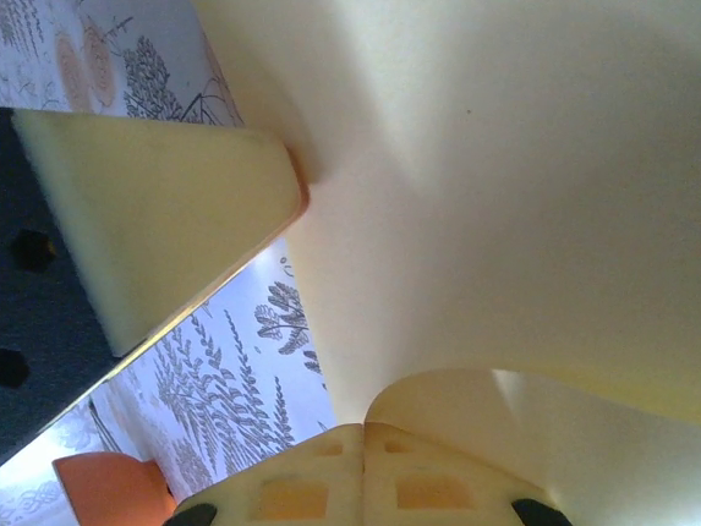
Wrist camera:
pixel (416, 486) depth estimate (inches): 2.8
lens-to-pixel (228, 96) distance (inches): 4.2
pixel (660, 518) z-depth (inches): 2.3
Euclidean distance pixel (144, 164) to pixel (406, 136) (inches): 1.5
